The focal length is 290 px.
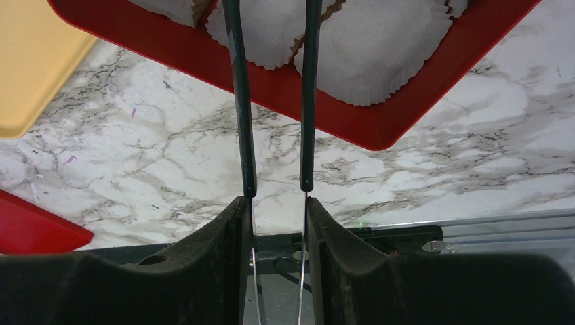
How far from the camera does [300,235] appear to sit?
16.09 inches

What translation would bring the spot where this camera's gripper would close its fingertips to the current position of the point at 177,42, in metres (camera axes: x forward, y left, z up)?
(0.021, 0.059, 0.090)

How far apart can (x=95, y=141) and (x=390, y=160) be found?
295 mm

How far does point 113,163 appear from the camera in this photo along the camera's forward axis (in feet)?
1.046

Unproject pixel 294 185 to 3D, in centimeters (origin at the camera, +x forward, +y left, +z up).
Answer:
(32.6, -0.6, -2.3)

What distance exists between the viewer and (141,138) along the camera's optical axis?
0.940ft

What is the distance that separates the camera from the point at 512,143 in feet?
0.865

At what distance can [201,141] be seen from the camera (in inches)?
11.25

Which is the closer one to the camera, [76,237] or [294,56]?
[294,56]

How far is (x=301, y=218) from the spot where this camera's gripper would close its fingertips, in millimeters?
233

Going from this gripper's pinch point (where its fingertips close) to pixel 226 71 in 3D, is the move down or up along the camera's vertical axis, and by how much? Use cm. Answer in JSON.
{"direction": "up", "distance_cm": 7.4}

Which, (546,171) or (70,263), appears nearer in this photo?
(70,263)

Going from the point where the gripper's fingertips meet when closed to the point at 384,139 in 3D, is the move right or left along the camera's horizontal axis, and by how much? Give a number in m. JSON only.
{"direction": "right", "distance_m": 0.067}

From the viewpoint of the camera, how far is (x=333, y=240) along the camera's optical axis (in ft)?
0.285

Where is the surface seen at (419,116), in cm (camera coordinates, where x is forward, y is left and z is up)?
(16.8, -7.5, 2.7)

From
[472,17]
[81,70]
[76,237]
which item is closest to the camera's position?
[472,17]

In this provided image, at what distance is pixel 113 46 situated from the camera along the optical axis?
0.217m

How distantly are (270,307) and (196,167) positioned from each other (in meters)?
0.459

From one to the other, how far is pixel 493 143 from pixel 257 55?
0.739 feet

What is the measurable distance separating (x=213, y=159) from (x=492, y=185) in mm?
294

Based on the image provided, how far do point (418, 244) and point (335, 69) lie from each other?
0.289m

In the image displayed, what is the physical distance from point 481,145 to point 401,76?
0.408ft

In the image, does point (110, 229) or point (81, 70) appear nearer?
point (81, 70)

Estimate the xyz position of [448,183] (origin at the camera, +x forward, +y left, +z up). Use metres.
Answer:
(0.309, -0.168, -0.020)

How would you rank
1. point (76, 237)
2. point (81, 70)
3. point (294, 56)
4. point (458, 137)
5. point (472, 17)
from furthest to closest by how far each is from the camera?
1. point (76, 237)
2. point (458, 137)
3. point (81, 70)
4. point (294, 56)
5. point (472, 17)

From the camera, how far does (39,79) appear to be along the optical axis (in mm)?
239

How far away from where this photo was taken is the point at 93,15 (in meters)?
0.148
